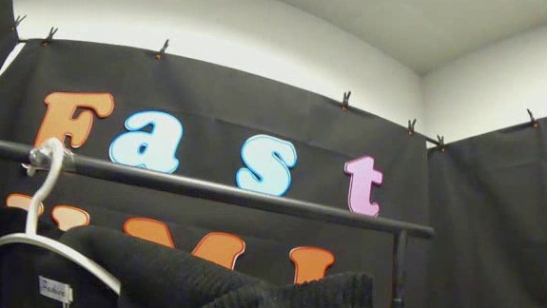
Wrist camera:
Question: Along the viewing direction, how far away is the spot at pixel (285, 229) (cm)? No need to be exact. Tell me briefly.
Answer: About 106 cm.

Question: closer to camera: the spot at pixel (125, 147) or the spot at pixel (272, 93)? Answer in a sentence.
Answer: The spot at pixel (125, 147) sits closer.

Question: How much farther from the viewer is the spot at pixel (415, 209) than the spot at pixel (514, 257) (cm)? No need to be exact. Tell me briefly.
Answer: Looks like 49 cm.

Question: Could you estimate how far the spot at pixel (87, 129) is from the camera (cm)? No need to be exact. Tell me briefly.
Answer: 94 cm, roughly.

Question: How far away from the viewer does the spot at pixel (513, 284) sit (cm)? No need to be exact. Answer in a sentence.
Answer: The depth is 85 cm.

